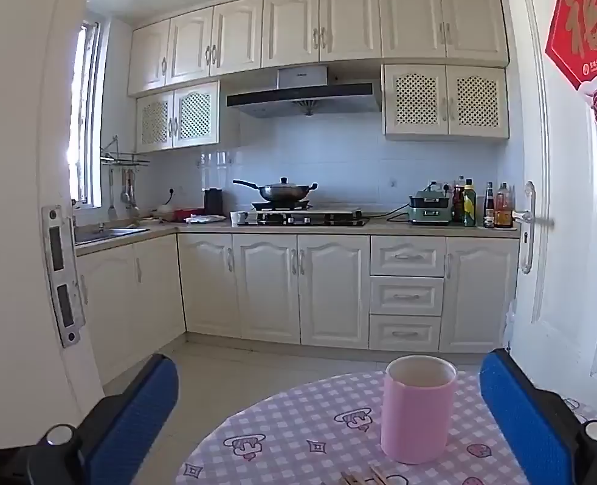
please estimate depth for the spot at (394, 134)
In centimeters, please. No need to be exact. about 209 centimeters
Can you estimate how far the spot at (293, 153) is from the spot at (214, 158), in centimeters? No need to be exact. about 63 centimeters
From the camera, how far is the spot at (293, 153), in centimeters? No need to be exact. about 256 centimeters
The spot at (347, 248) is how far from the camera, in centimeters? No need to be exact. about 201 centimeters
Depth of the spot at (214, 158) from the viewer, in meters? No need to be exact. about 2.75 meters
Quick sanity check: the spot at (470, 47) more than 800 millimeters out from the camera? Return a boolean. true
